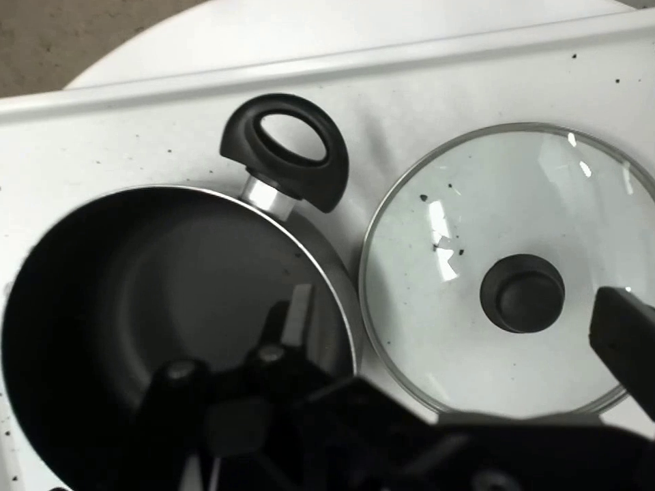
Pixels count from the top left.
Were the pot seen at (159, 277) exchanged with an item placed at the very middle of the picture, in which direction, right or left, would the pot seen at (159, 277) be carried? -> Right
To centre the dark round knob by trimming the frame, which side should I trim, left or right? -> Left
